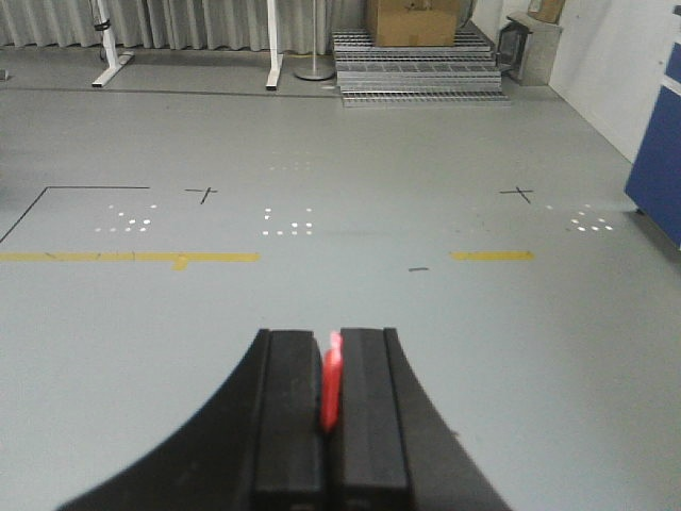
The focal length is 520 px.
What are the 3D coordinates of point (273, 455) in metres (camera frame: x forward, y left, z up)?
(0.079, 0.008, -0.033)

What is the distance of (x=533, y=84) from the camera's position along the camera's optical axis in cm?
328.6

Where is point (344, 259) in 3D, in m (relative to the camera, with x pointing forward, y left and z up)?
(1.768, -0.056, -0.093)

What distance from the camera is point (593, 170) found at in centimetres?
233.4

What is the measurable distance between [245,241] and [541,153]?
149.1 centimetres

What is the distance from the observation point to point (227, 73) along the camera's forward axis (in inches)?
132.32

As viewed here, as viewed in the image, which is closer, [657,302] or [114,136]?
[657,302]

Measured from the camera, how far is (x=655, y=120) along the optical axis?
5.947 ft

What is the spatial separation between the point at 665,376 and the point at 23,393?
1631 mm

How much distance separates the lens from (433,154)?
2445 mm

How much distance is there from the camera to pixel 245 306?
157.1cm

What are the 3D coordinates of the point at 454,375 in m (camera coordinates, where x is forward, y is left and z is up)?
(1.368, -0.331, -0.373)

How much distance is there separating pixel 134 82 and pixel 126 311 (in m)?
2.09

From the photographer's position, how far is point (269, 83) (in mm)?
3146

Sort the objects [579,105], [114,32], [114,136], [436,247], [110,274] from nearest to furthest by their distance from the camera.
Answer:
[110,274]
[436,247]
[114,136]
[579,105]
[114,32]

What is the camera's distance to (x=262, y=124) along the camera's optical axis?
2.71 m

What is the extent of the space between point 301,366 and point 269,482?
1.15 inches

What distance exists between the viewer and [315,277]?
1.69m

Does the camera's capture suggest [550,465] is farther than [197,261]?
No

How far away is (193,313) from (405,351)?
0.62 metres

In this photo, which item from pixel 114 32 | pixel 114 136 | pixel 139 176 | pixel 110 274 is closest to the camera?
pixel 110 274

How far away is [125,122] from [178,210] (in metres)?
0.94

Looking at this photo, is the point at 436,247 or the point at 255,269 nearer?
the point at 255,269
